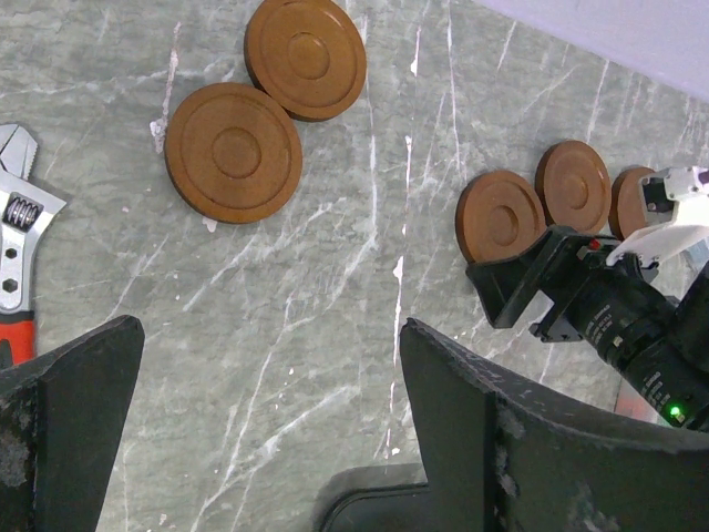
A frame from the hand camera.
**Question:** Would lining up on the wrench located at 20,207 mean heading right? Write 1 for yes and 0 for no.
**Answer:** 0

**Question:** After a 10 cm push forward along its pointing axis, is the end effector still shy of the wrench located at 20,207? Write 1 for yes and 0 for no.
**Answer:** 1

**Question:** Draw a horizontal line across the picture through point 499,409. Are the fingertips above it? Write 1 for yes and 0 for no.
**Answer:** 1

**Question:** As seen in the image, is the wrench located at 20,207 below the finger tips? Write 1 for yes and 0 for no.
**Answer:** 0

